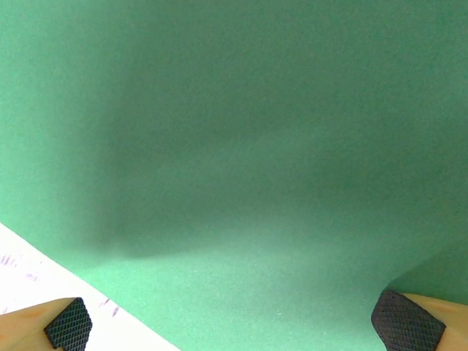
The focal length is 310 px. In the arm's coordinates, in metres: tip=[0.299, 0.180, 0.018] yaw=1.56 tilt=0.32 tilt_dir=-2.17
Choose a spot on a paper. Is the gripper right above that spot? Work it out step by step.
Paper: at (17, 278)
Going straight down, the gripper lands at: (244, 292)
Error right in the picture: about -0.097 m
Error up in the picture: about -0.008 m (measured in the arm's xy plane; from this camera angle, the point appears above the landing spot)
Picture right, in the arm's axes = (cos(yaw), sin(yaw)) = (cos(1.56), sin(1.56)) = (0.011, 1.000)
Picture up, in the arm's axes = (-sin(yaw), cos(yaw)) = (-1.000, 0.011)
Move = error right * picture right + error up * picture up = -0.097 * (0.011, 1.000) + (-0.008) * (-1.000, 0.011) = (0.007, -0.097) m
Goal = tip + move = (0.299, 0.180) + (0.007, -0.097) = (0.306, 0.083) m
Distance to move = sqrt(0.007^2 + (-0.097)^2) = 0.097 m
Lined up (within 0.02 m)? 0.097 >= 0.02, so no
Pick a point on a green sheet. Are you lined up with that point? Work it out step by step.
Green sheet: at (239, 166)
Going straight down, the gripper lands at: (244, 292)
Error right in the picture: about 0.000 m
Error up in the picture: about 0.042 m
Picture right, in the arm's axes = (cos(yaw), sin(yaw)) = (cos(1.56), sin(1.56)) = (0.011, 1.000)
Picture up, in the arm's axes = (-sin(yaw), cos(yaw)) = (-1.000, 0.011)
Move = error right * picture right + error up * picture up = 0.000 * (0.011, 1.000) + 0.042 * (-1.000, 0.011) = (-0.042, 0.000) m
Goal = tip + move = (0.299, 0.180) + (-0.042, 0.000) = (0.257, 0.180) m
Distance to move = sqrt((-0.042)^2 + 0.000^2) = 0.042 m
Lined up (within 0.02 m)? 0.042 >= 0.02, so no
